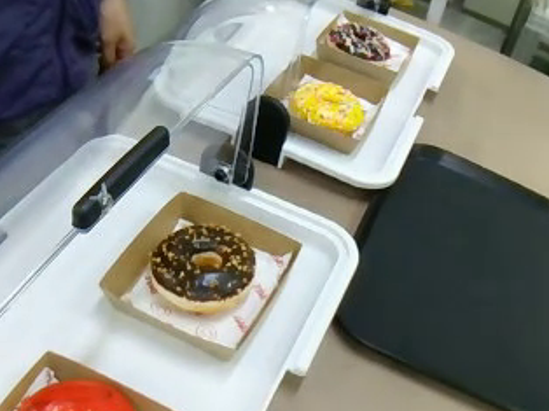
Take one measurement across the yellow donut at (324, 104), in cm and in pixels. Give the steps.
True span ≈ 8.9 cm
Opposite edges: (293, 96), (364, 114)
Apparent span = √((364 − 293)² + (114 − 96)²) = 73 px
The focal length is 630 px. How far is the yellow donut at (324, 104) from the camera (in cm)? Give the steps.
Distance from the camera = focal length × true span / apparent span = 630 × 8.9 / 73 = 76.8 cm
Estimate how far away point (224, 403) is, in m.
0.492
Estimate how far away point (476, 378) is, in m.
0.554
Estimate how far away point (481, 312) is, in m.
0.608
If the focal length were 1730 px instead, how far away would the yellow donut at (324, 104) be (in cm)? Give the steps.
Distance from the camera = focal length × true span / apparent span = 1730 × 8.9 / 73 = 210.9 cm
